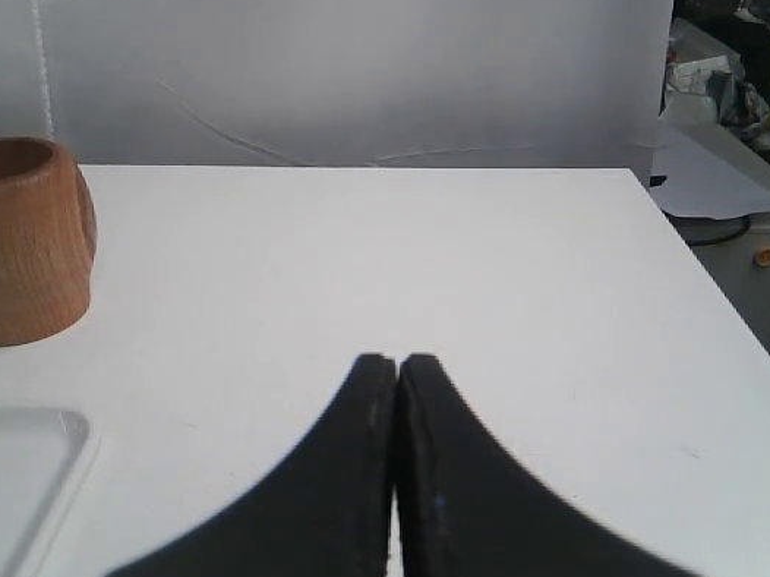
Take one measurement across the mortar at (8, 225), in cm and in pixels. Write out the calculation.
True size ≈ 13.4 cm
Edge pixels: (8, 138), (8, 346)
Size in pixels = 346 - 138 = 208 px
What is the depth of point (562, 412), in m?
0.41
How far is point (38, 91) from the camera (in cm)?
77.6
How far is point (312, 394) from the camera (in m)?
0.42
